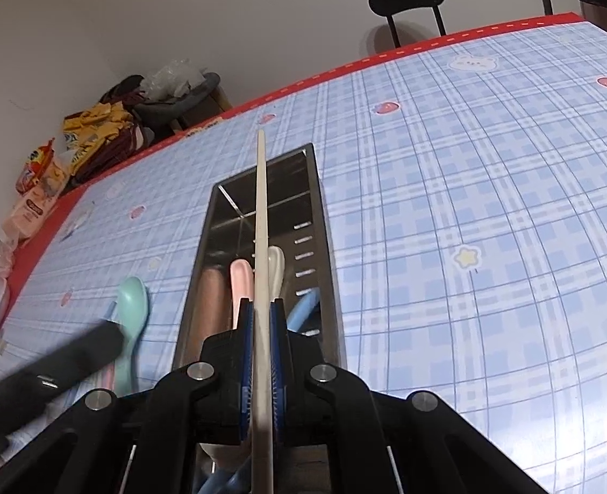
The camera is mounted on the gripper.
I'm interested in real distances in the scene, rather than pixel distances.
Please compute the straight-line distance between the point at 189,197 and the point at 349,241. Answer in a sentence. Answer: My estimate is 9.2 inches.
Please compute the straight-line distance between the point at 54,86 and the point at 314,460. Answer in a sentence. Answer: My estimate is 52.8 inches.
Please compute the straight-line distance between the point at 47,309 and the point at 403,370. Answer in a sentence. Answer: My estimate is 18.3 inches.
